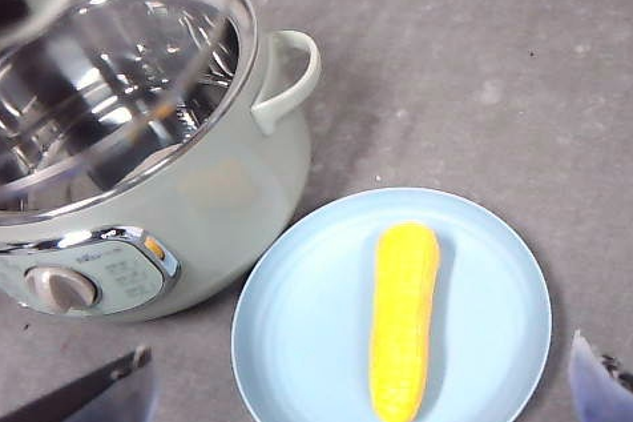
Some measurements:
Estimate how much forward motion is left before the fingertips draw level with the corn at (406, 250). Tell me briefly.
9.3in or so.
Please estimate how far the light-blue plate at (302, 317) lies ahead of the gripper tips along its pointing axis. Answer in a sentence.
It's 9.7in.
Sideways adjustment for the corn at (406, 250)? Tell me briefly.
About 1.0in right, I think.
